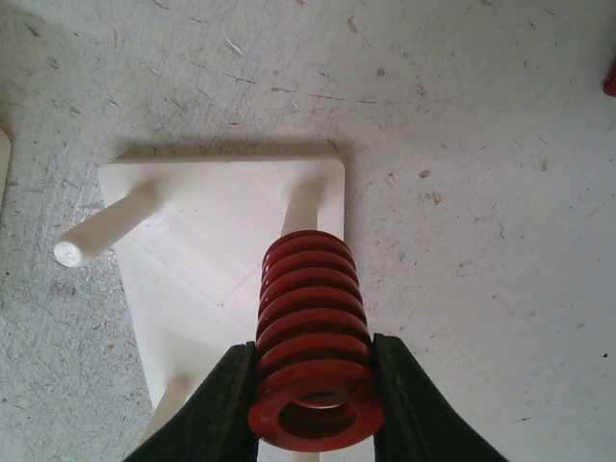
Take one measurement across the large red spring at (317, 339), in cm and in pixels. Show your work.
Physical span ≈ 2.7 cm
Edge pixels: (257, 350), (368, 331)
Span in pixels = √((368 − 257)² + (350 − 331)²) = 113 px
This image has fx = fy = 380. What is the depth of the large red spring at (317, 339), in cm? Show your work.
Distance = focal length × physical span ÷ span in pixels = 380 × 2.7 ÷ 113 = 9.1 cm
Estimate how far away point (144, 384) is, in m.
0.249
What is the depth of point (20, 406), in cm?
26.0
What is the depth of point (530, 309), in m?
0.220
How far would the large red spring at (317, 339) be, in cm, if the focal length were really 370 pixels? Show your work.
Distance = focal length × physical span ÷ span in pixels = 370 × 2.7 ÷ 113 = 8.8 cm
